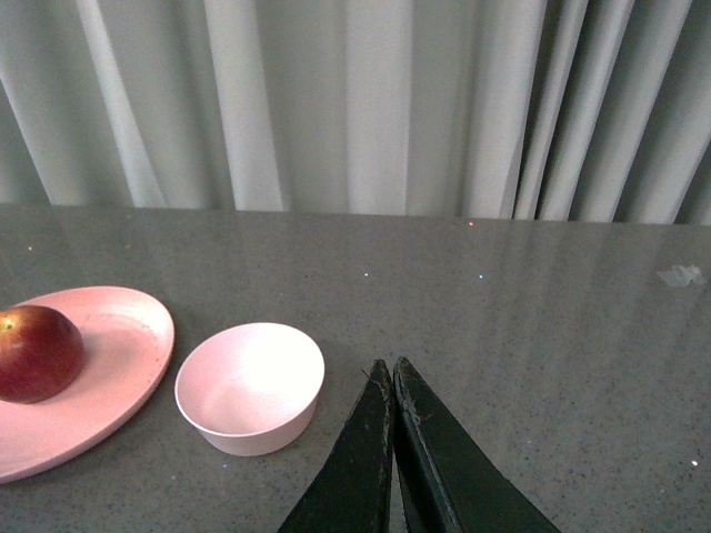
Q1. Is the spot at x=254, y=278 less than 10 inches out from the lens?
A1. Nope

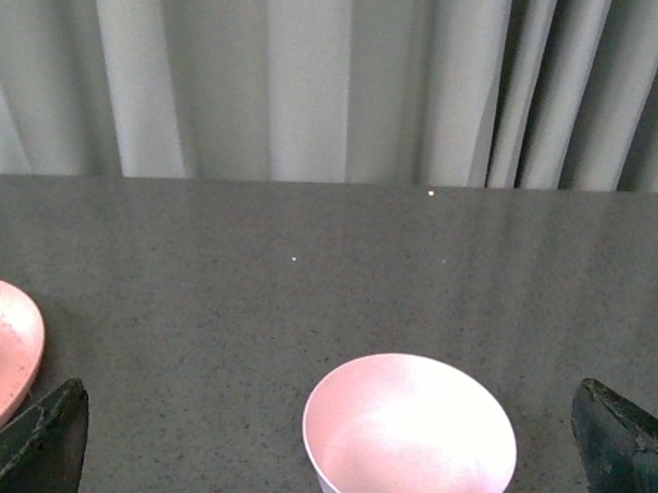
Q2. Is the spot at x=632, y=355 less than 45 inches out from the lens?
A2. Yep

